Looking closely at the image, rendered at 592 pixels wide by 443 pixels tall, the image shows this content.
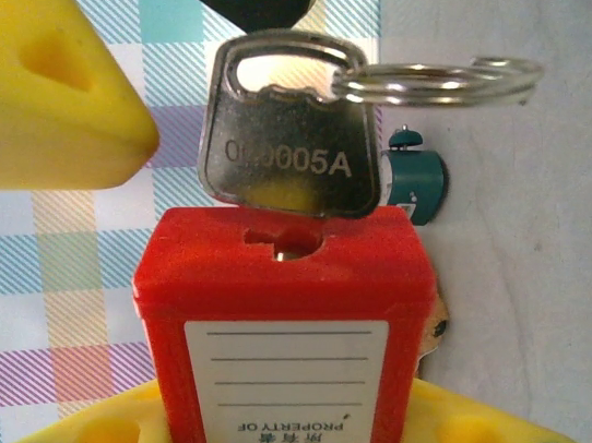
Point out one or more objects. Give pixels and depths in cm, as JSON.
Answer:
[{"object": "key", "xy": [288, 151], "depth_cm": 6.0}, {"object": "red padlock", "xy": [285, 347], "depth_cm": 5.7}, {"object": "clock", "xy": [416, 176], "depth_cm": 43.3}]

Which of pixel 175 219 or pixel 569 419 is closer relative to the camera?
pixel 175 219

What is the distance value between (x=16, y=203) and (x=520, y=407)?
665 millimetres

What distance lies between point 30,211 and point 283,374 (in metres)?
0.67

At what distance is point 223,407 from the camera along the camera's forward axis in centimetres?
6.3

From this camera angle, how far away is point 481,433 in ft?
0.23

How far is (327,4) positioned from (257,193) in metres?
0.65

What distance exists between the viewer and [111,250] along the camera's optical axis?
631mm

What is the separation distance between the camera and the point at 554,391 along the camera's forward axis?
0.962 ft

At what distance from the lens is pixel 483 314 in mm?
382

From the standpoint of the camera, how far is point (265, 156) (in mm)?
61

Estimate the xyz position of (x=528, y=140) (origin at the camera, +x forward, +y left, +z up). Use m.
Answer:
(0.313, -0.167, 0.058)

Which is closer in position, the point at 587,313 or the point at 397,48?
the point at 587,313

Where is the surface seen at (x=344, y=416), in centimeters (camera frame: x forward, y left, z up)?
(6.4, -0.7, -3.0)

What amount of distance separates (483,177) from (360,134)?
0.35 metres

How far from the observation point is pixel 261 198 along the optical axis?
62 millimetres

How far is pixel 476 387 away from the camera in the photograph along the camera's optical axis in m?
0.40

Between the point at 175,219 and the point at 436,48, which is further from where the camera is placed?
the point at 436,48
